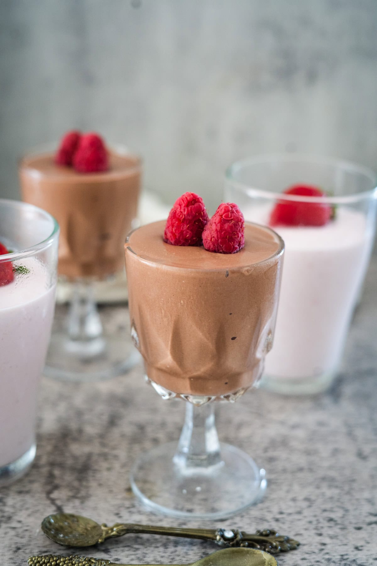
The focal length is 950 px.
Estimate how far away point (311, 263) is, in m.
0.53
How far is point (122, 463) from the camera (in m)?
0.50
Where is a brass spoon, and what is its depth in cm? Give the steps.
Location: (98, 533)
Opposite edges: (42, 526), (297, 542)
Size in pixels = sqrt((297 - 42)^2 + (542 - 526)^2) = 256 px
Physical size ≈ 11.8 cm
Distance from the camera = focal length * physical size / size in pixels = 950 * 11.8 / 256 = 43.8 cm
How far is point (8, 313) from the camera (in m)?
0.43
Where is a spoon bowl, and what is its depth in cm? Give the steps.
Location: (72, 529)
Opposite edges: (42, 524), (101, 535)
Size in pixels = sqrt((101 - 42)^2 + (535 - 524)^2) = 60 px
Physical size ≈ 2.8 cm
Distance from the camera = focal length * physical size / size in pixels = 950 * 2.8 / 60 = 44.3 cm
